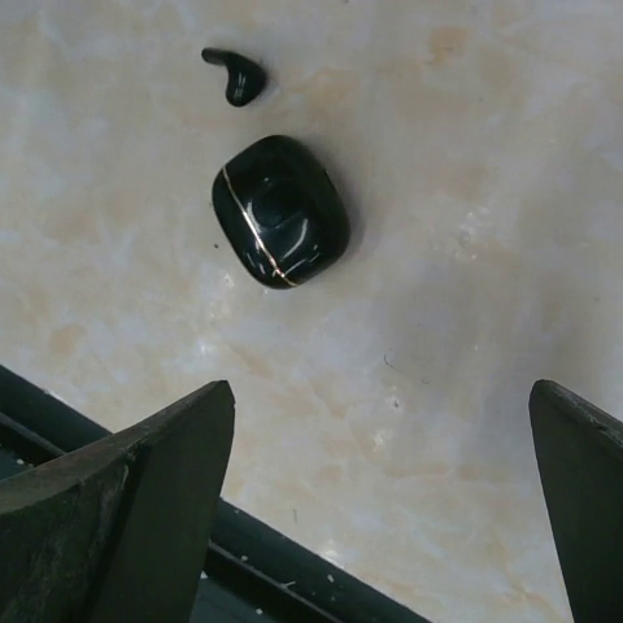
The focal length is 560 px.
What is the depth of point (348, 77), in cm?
21.0
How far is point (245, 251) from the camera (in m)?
0.204
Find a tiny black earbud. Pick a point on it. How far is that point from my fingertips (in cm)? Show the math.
Where the fingertips would meet: at (381, 393), depth: about 14.9 cm
Tiny black earbud: at (244, 70), depth: about 20.9 cm
Forward = object depth - fingertip depth = 20.9 - 14.9 = 6.0 cm
Right of the fingertips: about -5.3 cm
Down from the fingertips: about -11.2 cm
Straight-line distance = sqrt(forward^2 + right^2 + down^2) = sqrt(6.0^2 + (-5.3)^2 + (-11.2)^2) = 13.8 cm
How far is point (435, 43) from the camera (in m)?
0.201
